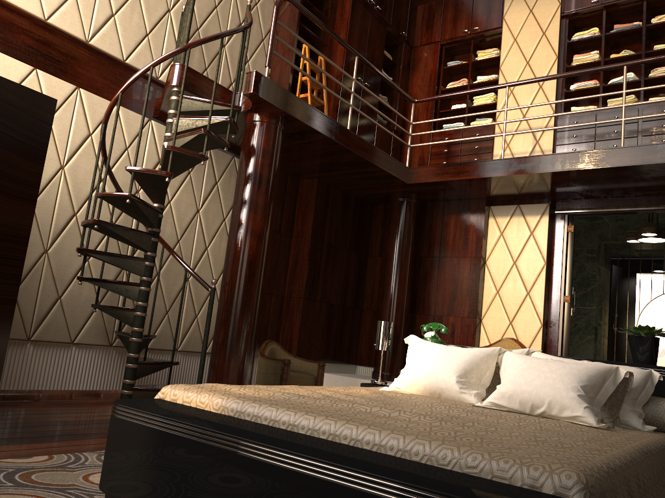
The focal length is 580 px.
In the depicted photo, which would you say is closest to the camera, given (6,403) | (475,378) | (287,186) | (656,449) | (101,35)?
(656,449)

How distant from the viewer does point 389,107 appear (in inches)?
215

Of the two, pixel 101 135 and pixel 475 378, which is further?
pixel 101 135

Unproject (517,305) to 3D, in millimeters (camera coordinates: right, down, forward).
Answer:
(1776, 538, 5516)

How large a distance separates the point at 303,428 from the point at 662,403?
6.08 ft

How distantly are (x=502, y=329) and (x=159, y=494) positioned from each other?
4.49 m

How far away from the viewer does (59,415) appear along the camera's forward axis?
10.9 feet

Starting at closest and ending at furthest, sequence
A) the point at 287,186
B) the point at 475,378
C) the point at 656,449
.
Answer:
the point at 656,449, the point at 475,378, the point at 287,186

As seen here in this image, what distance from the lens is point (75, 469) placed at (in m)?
2.19

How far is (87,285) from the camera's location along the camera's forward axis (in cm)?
408

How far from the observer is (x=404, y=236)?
5906 millimetres

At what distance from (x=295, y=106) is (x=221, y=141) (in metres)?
0.77

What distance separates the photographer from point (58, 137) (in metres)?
3.92

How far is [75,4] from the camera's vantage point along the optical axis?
401 cm

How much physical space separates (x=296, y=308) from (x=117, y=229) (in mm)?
2357

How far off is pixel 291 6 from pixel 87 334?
3607mm

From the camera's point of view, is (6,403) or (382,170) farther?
(382,170)

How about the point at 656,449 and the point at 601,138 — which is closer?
the point at 656,449

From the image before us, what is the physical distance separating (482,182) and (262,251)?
2.32 meters

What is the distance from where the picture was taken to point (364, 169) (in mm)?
5351

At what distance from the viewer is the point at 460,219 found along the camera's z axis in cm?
595

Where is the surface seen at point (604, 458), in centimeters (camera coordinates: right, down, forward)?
(71, 55, 150)

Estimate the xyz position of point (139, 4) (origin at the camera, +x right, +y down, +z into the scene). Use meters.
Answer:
(-1.48, -1.88, 4.43)
